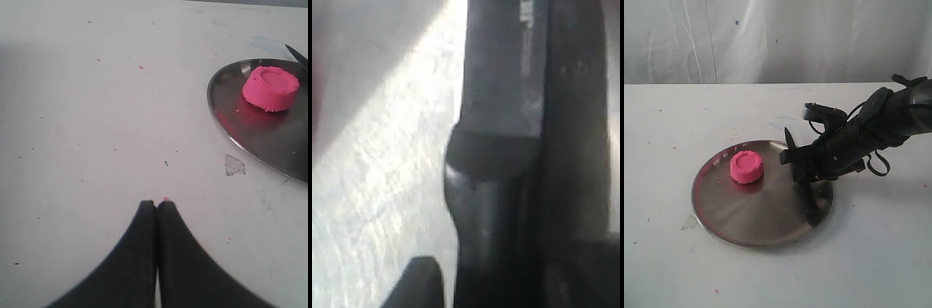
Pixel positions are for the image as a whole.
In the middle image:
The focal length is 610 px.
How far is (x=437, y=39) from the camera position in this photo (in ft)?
0.451

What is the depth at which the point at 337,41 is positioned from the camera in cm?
14.9

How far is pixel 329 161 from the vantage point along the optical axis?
14.8 centimetres

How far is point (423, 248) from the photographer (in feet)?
0.449

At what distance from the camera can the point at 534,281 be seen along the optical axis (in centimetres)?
10.5

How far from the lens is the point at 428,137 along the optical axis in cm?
13.7

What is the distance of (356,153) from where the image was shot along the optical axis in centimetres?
14.5

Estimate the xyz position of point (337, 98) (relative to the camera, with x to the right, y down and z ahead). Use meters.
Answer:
(-0.031, -0.014, 0.148)

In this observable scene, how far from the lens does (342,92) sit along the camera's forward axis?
5.81 inches

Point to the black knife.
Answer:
(506, 25)
